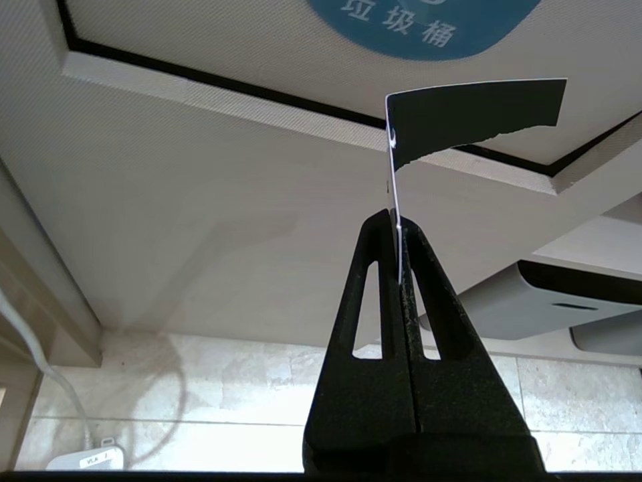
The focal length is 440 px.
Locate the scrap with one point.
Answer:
(473, 116)

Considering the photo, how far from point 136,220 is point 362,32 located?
21.0 centimetres

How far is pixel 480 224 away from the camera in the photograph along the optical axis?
327 millimetres

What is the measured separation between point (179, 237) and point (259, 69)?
17.4 cm

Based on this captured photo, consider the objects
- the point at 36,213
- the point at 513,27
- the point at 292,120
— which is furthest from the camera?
the point at 36,213

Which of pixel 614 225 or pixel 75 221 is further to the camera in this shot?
pixel 614 225

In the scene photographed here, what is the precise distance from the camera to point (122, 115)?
21.8 centimetres

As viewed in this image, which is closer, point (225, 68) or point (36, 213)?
point (225, 68)

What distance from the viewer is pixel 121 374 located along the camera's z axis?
2.213 ft

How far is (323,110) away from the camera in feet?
0.759

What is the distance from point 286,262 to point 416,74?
22.2cm

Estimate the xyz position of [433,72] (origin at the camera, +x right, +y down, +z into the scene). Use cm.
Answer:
(5.3, -7.9, 20.2)

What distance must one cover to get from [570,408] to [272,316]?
2.296 ft

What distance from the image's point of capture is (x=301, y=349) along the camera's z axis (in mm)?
750

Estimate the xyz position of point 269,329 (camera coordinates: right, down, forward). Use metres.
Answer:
(-0.072, 0.125, 0.621)

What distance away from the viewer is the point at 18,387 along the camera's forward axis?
1.894ft

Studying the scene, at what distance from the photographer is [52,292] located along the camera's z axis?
44.7cm

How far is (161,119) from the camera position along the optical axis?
0.221 m
